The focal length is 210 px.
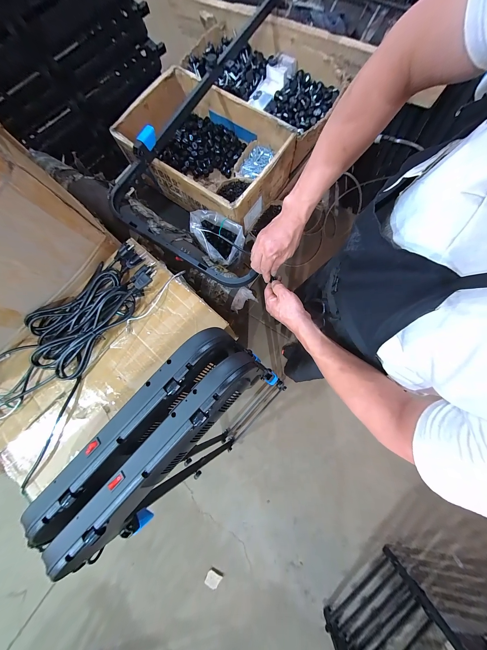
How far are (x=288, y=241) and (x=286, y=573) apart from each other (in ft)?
5.699

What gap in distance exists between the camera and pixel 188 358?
1.162ft

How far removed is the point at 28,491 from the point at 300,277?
1506 millimetres

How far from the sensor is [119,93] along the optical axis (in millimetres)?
1140

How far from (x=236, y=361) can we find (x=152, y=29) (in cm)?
185.2

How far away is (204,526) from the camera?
1205 mm

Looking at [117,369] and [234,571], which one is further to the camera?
[234,571]

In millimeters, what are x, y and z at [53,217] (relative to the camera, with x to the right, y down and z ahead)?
(-364, -205, 400)

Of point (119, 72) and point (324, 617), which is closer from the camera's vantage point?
point (324, 617)

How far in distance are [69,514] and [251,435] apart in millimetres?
1136

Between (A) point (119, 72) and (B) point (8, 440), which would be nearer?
(B) point (8, 440)

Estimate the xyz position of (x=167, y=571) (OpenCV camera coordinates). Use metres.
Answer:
(-0.426, 1.383, 1.173)

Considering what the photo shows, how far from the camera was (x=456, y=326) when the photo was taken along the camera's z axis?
198mm

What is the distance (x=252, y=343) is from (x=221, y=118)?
108.5 centimetres

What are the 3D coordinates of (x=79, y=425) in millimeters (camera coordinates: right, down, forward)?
(-355, 216, 450)

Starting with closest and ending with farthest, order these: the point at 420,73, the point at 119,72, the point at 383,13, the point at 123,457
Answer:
the point at 420,73 → the point at 123,457 → the point at 383,13 → the point at 119,72

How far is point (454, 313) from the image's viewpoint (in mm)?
199

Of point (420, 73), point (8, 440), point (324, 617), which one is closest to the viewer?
point (420, 73)

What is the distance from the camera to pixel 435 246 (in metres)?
0.224

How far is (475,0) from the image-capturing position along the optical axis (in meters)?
0.201

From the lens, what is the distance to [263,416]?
131.6cm

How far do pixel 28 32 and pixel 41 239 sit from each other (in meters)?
1.283

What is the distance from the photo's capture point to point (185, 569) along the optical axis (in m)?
1.176
